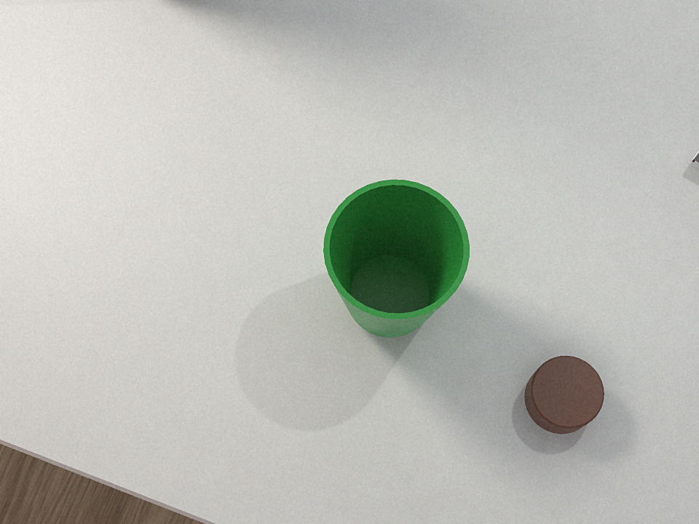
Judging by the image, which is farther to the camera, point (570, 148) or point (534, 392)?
point (570, 148)

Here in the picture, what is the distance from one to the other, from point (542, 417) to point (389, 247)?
0.418ft

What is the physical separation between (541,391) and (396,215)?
12.4 cm

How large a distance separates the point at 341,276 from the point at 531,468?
0.490ft

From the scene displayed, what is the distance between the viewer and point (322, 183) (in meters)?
0.66

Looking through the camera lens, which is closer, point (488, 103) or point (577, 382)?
point (577, 382)

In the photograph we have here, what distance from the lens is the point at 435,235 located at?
594mm

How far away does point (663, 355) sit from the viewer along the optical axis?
2.073 ft

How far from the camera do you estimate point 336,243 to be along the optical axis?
57.4cm

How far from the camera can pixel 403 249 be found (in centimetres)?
63.4

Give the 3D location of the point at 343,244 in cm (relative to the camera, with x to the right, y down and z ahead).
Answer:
(-0.3, -0.9, 58.9)

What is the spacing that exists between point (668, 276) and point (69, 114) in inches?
14.47

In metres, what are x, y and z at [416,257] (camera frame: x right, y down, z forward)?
(0.038, -0.002, 0.634)

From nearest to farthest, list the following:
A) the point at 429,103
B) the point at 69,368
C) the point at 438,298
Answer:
the point at 438,298, the point at 69,368, the point at 429,103

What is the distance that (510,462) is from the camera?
0.61 metres

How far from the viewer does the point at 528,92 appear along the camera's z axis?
2.222 feet

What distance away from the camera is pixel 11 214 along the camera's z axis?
655mm
